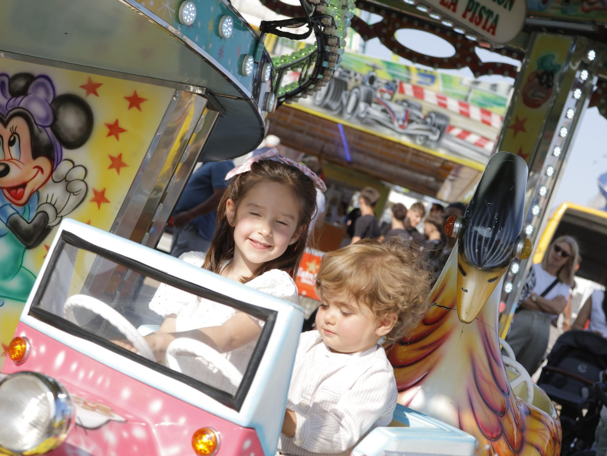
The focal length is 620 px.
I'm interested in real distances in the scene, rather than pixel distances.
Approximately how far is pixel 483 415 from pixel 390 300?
20.5 inches

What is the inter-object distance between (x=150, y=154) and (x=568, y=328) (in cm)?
465

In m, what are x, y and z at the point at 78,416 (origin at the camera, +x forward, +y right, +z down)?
(1.06, -0.39, 0.32)

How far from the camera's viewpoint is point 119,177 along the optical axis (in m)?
1.97

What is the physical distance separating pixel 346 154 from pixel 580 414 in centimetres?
769

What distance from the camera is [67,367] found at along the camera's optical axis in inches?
49.3

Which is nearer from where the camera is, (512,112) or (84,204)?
(84,204)

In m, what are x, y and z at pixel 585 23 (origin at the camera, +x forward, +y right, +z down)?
(3.68, 1.68, -1.21)

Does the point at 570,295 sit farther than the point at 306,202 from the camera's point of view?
Yes

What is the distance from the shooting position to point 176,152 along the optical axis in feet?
6.47

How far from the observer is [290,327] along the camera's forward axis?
1.10 metres

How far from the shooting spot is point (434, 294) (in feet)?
6.67

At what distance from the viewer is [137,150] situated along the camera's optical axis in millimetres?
1965

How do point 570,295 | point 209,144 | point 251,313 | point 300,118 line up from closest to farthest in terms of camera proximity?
point 251,313 → point 209,144 → point 570,295 → point 300,118

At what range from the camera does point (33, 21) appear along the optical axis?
1715 mm

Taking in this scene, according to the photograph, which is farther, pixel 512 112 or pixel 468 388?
pixel 512 112

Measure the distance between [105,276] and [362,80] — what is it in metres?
7.32

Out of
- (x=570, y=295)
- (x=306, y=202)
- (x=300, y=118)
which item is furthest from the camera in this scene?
(x=300, y=118)

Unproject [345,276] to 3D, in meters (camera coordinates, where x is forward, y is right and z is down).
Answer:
(1.60, 0.11, 0.13)

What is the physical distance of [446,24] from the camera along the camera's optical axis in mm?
3801

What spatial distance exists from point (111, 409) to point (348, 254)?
29.5 inches

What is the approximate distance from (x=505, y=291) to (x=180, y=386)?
119 inches

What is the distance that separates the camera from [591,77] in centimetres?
389
